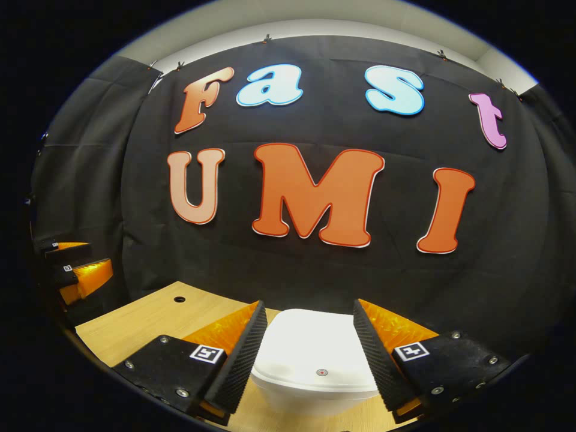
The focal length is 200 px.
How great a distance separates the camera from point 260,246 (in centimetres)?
56.1

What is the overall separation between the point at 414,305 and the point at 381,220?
1.174 feet

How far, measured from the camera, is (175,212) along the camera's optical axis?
0.648m

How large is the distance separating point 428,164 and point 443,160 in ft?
0.190

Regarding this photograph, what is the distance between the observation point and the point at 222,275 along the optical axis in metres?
0.633

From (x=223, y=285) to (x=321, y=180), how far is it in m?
0.545

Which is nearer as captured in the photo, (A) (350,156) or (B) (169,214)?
(A) (350,156)

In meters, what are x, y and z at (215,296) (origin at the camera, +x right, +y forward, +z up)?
(-0.301, 0.675, -0.365)

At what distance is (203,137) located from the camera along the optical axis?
0.558m

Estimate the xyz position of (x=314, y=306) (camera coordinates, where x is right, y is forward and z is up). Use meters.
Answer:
(0.079, 0.556, -0.336)

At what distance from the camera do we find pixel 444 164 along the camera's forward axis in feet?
1.213

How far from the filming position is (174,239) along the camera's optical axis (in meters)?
0.677

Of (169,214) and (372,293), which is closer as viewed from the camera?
(372,293)

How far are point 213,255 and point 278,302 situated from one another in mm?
286

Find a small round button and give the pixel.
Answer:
[322, 372]

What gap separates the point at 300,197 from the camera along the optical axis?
0.495m

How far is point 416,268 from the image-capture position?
43.7 cm

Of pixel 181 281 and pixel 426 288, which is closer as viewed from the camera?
pixel 426 288
